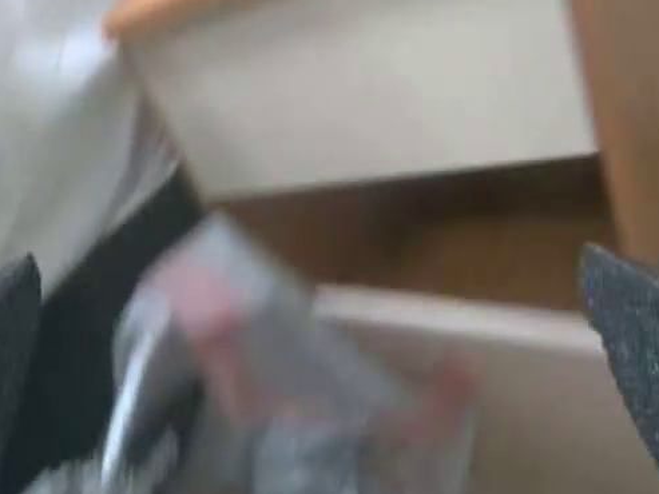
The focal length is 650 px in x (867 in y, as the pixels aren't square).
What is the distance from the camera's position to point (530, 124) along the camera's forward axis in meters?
0.445

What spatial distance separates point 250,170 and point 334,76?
0.137 metres

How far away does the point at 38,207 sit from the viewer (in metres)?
0.575

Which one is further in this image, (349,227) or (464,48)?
(349,227)

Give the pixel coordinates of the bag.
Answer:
[305,470]

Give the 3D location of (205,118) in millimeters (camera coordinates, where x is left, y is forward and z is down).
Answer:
(115, 586, -89)

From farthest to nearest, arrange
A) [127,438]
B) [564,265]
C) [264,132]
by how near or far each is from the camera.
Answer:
[564,265]
[264,132]
[127,438]

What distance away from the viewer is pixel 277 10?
480mm

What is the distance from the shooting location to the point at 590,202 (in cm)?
75.1

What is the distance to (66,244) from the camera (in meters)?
0.593

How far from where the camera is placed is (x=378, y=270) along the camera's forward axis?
0.834 metres

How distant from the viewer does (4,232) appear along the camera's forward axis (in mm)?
511

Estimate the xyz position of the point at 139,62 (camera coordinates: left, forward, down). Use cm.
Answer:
(17.4, 58.0, -12.8)

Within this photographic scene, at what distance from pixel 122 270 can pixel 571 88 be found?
454 mm

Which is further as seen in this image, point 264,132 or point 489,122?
point 264,132

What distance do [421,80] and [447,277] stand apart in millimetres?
345

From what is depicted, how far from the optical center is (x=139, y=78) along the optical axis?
596 mm

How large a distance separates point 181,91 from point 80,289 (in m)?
0.184
